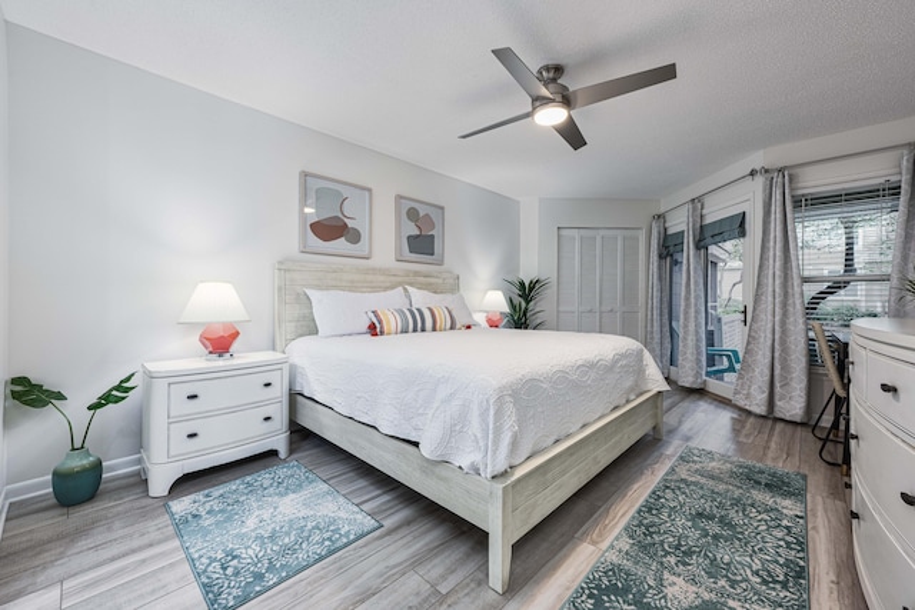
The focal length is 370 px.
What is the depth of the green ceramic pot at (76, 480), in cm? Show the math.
Opposite edges: (76, 449), (76, 505)
Physical size ≈ 29.2 cm
Size in the image = 505 − 449 = 56 px
Depth = focal length × physical size / size in the image = 370 × 29.2 / 56 = 192.9 cm
